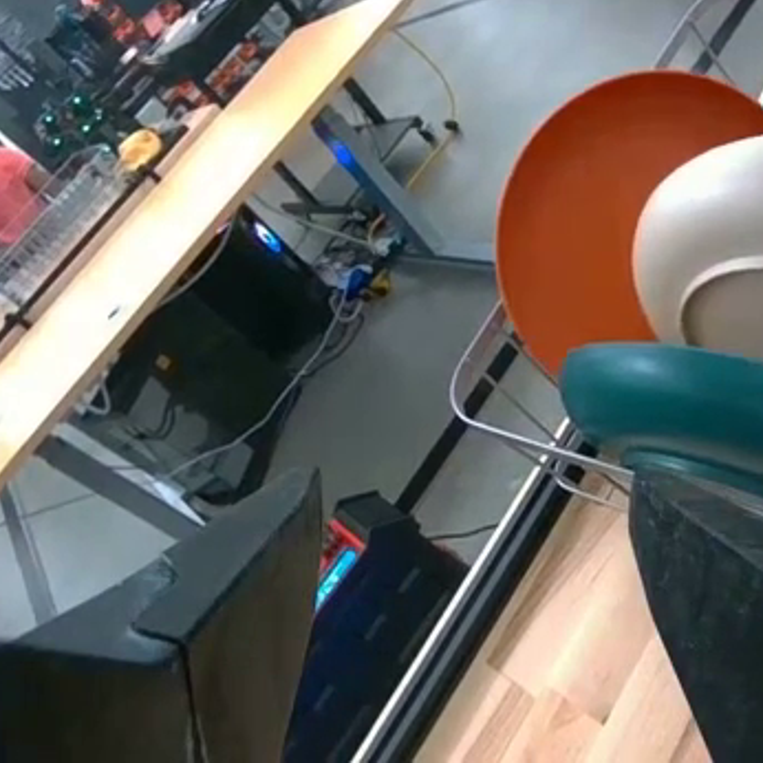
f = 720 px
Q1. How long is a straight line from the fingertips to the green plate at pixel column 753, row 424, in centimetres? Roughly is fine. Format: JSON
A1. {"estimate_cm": 15}

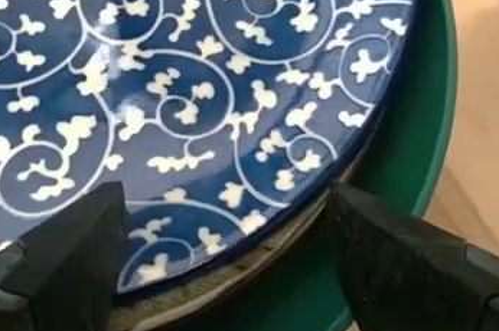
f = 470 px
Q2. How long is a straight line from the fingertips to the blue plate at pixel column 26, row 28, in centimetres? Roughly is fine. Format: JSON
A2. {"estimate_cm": 7}

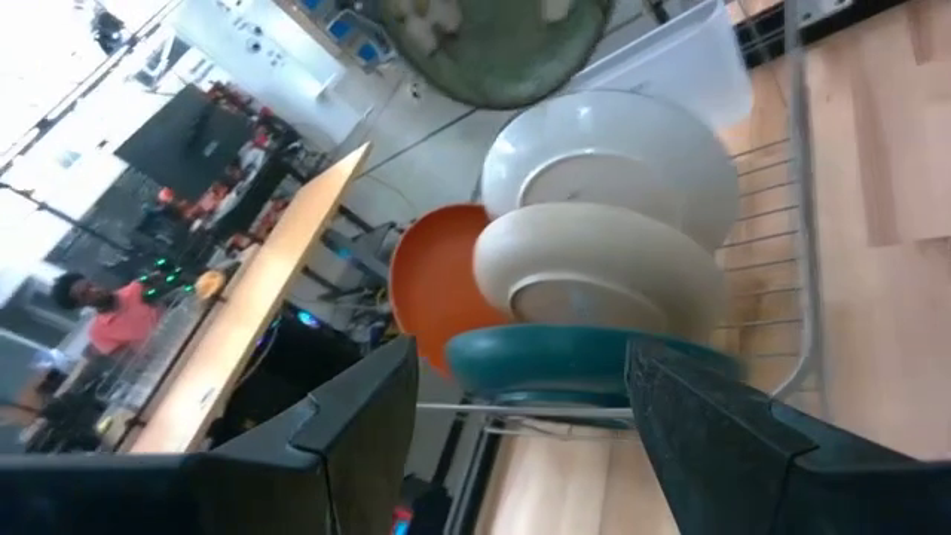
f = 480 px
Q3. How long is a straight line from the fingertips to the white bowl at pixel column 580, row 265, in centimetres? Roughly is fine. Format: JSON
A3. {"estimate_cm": 21}

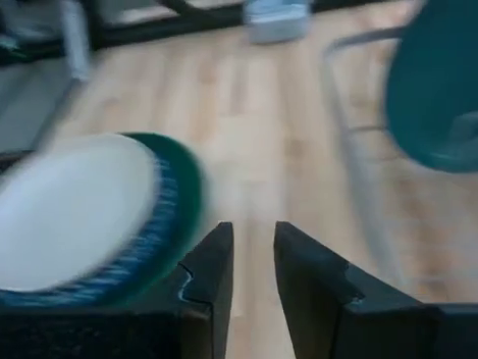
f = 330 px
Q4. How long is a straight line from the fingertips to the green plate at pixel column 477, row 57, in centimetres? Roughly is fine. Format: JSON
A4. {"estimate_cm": 27}

